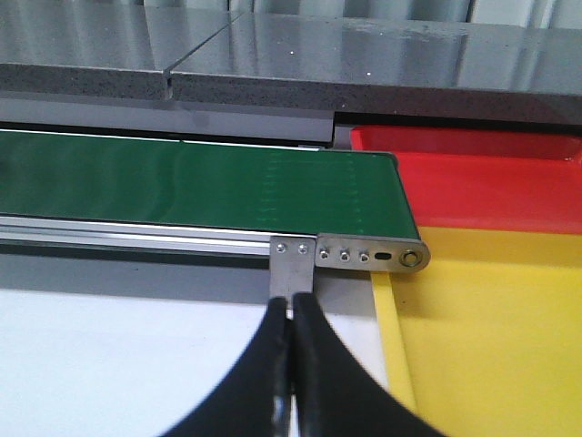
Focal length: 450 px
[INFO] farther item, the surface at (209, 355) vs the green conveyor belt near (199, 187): green conveyor belt near (199, 187)
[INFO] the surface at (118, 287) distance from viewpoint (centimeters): 37.1
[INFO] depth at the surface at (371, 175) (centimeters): 40.7
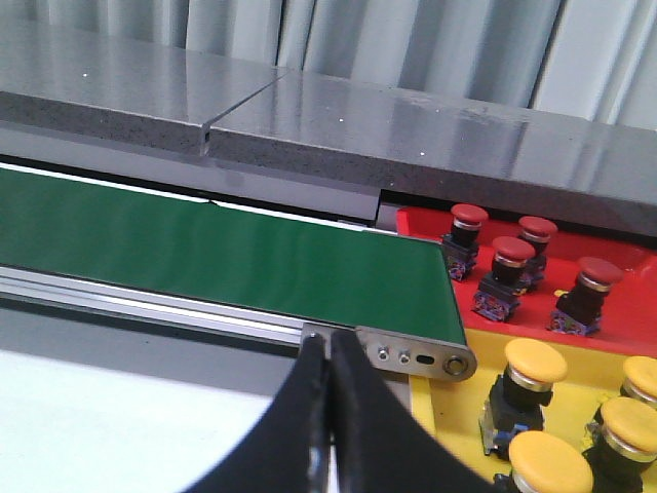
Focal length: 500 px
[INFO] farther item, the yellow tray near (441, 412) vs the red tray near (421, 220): red tray
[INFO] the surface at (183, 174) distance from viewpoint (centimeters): 65.2
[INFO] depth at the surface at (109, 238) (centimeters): 38.5
